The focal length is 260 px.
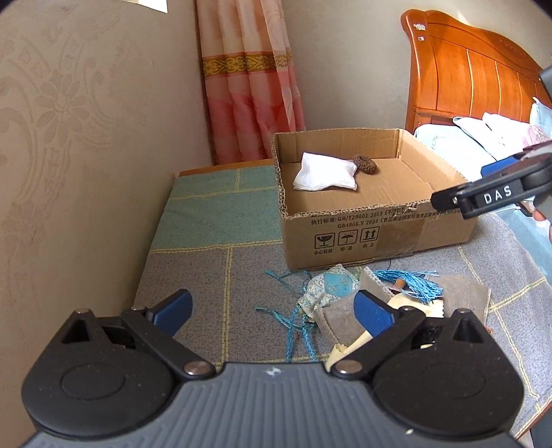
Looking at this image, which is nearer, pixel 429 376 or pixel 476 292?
pixel 429 376

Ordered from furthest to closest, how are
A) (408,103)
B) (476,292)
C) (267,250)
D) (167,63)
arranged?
(408,103) → (167,63) → (267,250) → (476,292)

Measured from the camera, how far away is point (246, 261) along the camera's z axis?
29.5 cm

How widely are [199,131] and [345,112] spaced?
2.645 feet

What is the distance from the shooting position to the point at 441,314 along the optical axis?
0.179m

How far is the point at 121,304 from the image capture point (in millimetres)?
256

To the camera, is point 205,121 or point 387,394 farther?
point 205,121

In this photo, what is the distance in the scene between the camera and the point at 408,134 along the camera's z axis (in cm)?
39.1

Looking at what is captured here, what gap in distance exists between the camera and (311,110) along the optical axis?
1142 millimetres

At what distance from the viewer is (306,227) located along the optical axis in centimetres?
23.5

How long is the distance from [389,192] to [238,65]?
24.48 inches

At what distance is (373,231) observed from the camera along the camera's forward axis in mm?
246

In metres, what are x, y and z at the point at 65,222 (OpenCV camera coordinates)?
(-0.189, -0.008, 0.179)

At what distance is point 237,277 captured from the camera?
0.913 feet

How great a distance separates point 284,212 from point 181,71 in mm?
518

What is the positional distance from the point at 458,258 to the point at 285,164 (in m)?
0.322

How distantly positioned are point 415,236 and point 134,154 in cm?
37.9

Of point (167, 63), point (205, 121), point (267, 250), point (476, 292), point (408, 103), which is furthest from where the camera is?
point (408, 103)

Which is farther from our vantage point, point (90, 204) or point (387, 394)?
point (90, 204)

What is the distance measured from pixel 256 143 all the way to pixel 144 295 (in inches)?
26.42

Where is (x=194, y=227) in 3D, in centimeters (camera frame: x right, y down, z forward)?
(-11.0, -0.6, 34.9)

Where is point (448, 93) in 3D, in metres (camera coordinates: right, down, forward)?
(0.850, -0.668, 0.891)

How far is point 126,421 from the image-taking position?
37mm
